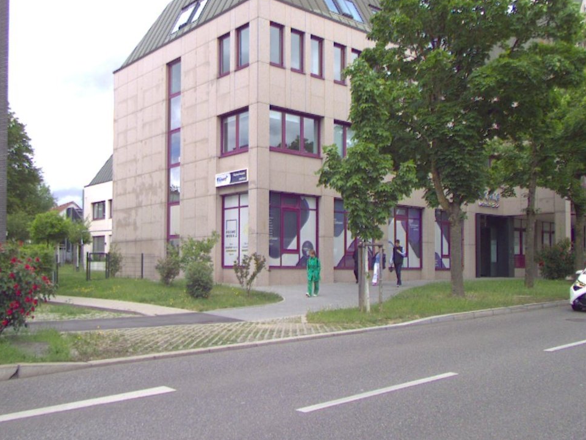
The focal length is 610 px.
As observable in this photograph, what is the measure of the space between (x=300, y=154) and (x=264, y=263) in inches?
188

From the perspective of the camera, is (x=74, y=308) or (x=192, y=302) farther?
(x=192, y=302)

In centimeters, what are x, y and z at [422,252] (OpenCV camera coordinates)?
(625, 156, 3148)

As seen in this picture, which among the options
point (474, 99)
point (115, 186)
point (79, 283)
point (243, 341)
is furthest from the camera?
point (115, 186)

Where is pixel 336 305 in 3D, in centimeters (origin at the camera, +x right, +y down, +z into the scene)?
(105, 212, 1579)

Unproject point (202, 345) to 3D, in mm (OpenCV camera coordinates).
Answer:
(-1367, 1833, 9057)

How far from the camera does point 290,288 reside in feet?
71.5

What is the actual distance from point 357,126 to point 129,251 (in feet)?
61.0

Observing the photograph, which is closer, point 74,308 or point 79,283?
point 74,308

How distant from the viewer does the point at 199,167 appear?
2642cm

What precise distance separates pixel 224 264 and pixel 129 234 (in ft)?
25.5

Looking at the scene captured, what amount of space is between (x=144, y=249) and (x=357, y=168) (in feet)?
56.1

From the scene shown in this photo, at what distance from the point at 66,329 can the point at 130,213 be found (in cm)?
2064

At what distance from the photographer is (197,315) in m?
14.8

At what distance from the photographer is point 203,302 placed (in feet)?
57.5

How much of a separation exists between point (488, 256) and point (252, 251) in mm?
18787

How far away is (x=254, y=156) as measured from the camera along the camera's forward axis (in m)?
23.8

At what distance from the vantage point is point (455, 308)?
15.0m

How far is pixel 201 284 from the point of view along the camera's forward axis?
18.8m

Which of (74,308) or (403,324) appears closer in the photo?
(403,324)

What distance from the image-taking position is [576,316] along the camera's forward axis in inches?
608

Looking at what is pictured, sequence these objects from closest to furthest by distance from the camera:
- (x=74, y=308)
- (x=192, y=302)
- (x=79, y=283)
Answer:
(x=74, y=308) → (x=192, y=302) → (x=79, y=283)

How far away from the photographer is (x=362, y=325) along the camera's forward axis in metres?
12.1
